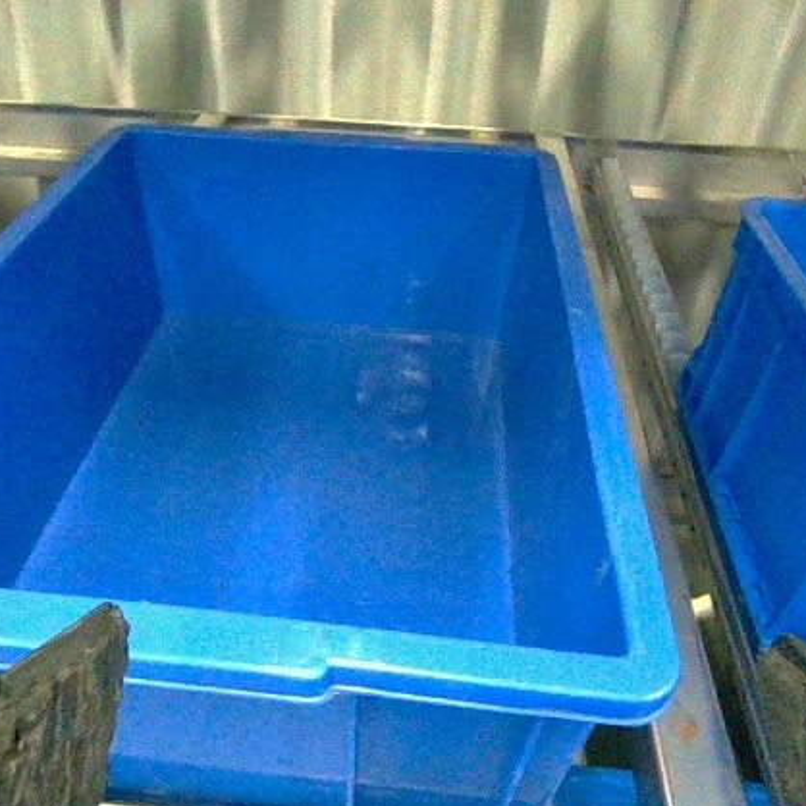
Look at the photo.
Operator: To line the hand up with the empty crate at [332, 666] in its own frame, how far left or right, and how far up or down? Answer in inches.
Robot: Move 0.8 inches to the left and 4.1 inches down.
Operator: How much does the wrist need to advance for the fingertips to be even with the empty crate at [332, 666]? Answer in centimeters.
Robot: I'd say 10.4 centimeters.
